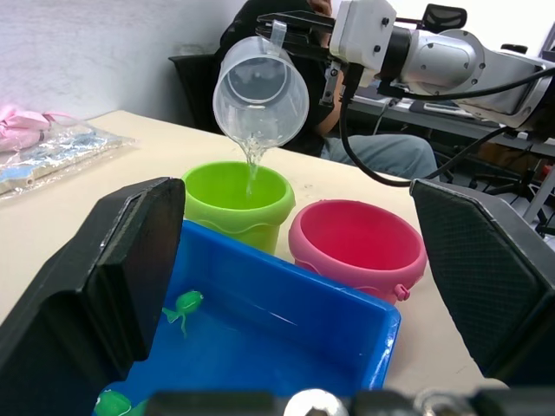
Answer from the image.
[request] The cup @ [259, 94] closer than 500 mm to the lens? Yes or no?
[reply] yes
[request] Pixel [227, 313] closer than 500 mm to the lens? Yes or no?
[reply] yes
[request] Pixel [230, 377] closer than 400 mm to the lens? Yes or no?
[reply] yes
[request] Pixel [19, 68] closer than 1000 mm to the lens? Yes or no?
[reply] yes
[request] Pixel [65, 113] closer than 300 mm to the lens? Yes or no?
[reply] no
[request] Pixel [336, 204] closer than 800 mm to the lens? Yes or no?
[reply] yes
